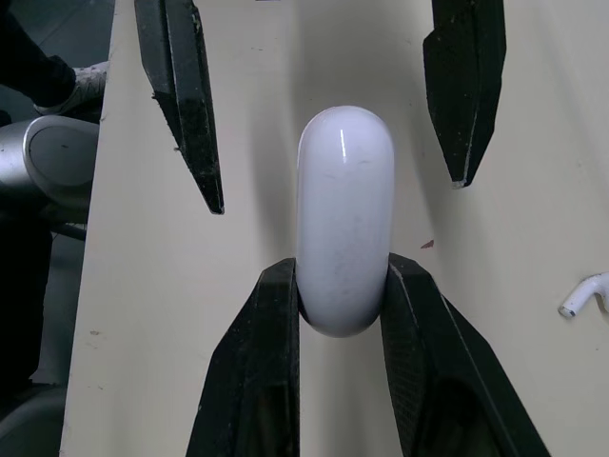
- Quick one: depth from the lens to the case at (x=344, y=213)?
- approximately 0.073 m
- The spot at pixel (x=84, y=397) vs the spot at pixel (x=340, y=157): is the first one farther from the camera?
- yes
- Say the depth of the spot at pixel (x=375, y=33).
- approximately 0.206 m
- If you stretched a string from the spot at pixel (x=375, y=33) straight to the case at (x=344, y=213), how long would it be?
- approximately 0.173 m
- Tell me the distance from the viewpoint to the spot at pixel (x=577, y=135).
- approximately 0.190 m
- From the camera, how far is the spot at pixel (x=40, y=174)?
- approximately 0.306 m
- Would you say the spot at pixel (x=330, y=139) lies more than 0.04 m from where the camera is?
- yes
